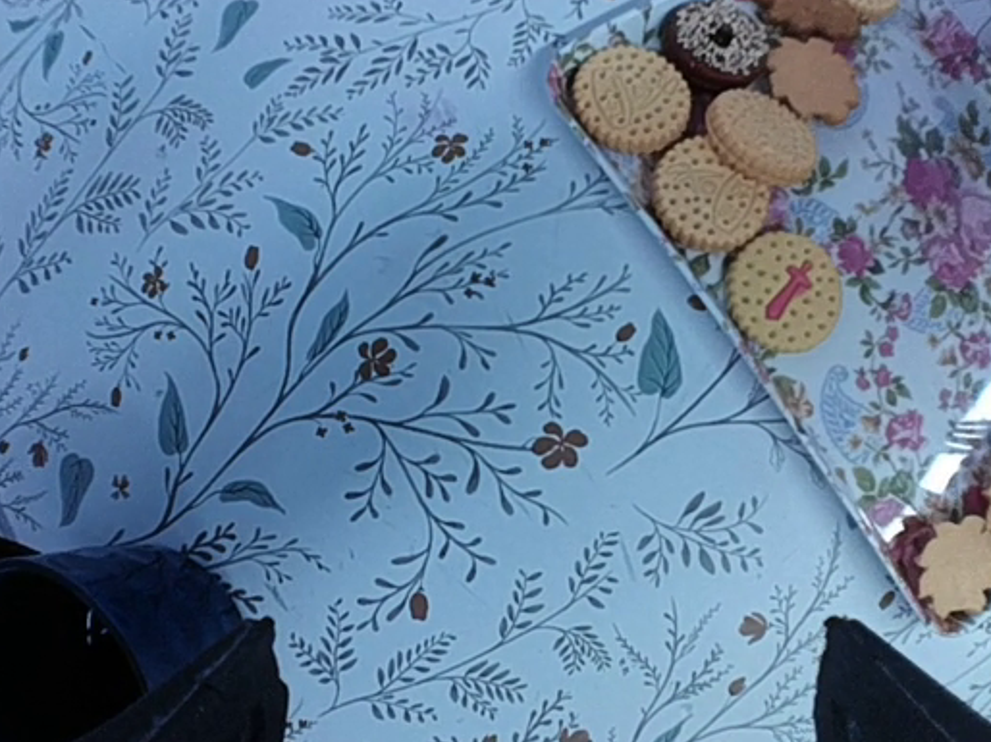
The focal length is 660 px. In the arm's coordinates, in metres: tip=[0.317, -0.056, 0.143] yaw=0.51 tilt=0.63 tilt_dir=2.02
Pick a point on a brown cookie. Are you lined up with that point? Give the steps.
Brown cookie: at (812, 79)
Where the gripper would land if lowered straight down: (535, 544)
Gap right in the image ≈ 0.119 m
Gap up in the image ≈ 0.186 m
Image right, in the arm's axes = (cos(yaw), sin(yaw)) = (cos(0.51), sin(0.51)) = (0.873, 0.488)
Image up, in the arm's axes = (-sin(yaw), cos(yaw)) = (-0.488, 0.873)
Move = gap right · image right + gap up · image up = 0.119 · (0.873, 0.488) + 0.186 · (-0.488, 0.873) = (0.013, 0.220) m
Target = tip + move = (0.317, -0.056) + (0.013, 0.220) = (0.330, 0.164) m
Distance to move = √(0.013² + 0.220²) = 0.220 m
Lined up (within 0.02 m)? 0.220 ≥ 0.02, so no
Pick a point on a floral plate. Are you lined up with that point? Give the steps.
Floral plate: at (941, 201)
Where the gripper would land if lowered straight down: (535, 544)
Gap right in the image ≈ 0.186 m
Gap up in the image ≈ 0.139 m
Image right, in the arm's axes = (cos(yaw), sin(yaw)) = (cos(0.51), sin(0.51)) = (0.873, 0.488)
Image up, in the arm's axes = (-sin(yaw), cos(yaw)) = (-0.488, 0.873)
Move = gap right · image right + gap up · image up = 0.186 · (0.873, 0.488) + 0.139 · (-0.488, 0.873) = (0.095, 0.212) m
Target = tip + move = (0.317, -0.056) + (0.095, 0.212) = (0.412, 0.156) m
Distance to move = √(0.095² + 0.212²) = 0.232 m
Lined up (within 0.02 m)? 0.232 ≥ 0.02, so no
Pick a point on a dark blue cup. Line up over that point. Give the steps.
Dark blue cup: at (62, 638)
Where the gripper would land if lowered straight down: (535, 544)
Gap right in the image ≈ -0.168 m
Gap up in the image ≈ -0.040 m
Image right, in the arm's axes = (cos(yaw), sin(yaw)) = (cos(0.51), sin(0.51)) = (0.873, 0.488)
Image up, in the arm's axes = (-sin(yaw), cos(yaw)) = (-0.488, 0.873)
Move = gap right · image right + gap up · image up = -0.168 · (0.873, 0.488) + (-0.040) · (-0.488, 0.873) = (-0.127, -0.117) m
Target = tip + move = (0.317, -0.056) + (-0.127, -0.117) = (0.190, -0.173) m
Distance to move = √((-0.127)² + (-0.117)²) = 0.173 m
Lined up before the move (within 0.02 m)? 0.173 ≥ 0.02, so no
